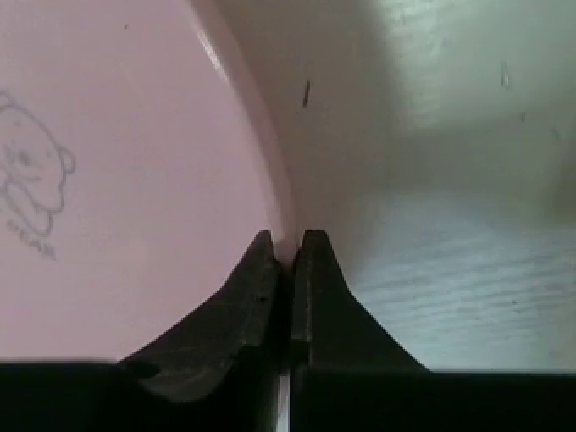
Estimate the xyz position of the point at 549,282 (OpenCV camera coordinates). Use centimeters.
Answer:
(6.0, 1.5, 15.1)

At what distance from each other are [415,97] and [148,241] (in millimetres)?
82

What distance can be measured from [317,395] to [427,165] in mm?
123

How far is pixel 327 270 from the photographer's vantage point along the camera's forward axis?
11.5 cm

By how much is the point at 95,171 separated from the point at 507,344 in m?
0.115

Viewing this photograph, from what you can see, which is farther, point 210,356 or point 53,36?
point 53,36

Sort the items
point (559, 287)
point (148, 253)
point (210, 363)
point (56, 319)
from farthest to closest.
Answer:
point (56, 319), point (148, 253), point (559, 287), point (210, 363)

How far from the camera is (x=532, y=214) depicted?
0.480ft

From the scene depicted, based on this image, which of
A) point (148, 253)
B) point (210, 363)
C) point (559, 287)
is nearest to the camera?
point (210, 363)

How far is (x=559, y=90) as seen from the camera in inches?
5.25

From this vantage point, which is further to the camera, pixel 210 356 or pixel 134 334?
pixel 134 334

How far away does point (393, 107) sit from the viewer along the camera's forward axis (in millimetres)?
149

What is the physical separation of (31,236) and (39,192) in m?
0.017

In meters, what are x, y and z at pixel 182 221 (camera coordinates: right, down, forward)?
(-0.027, 0.001, 0.174)

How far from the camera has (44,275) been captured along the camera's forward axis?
0.206 meters

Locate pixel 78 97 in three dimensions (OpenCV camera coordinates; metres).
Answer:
(-0.054, -0.031, 0.172)

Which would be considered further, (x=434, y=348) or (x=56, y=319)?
(x=56, y=319)

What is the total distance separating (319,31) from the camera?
14.8cm

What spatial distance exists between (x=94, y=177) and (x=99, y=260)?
26mm

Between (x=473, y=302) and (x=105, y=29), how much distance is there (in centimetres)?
11.0

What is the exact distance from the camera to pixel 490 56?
0.136 m

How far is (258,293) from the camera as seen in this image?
4.13 inches

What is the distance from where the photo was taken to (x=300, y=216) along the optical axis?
0.169 meters
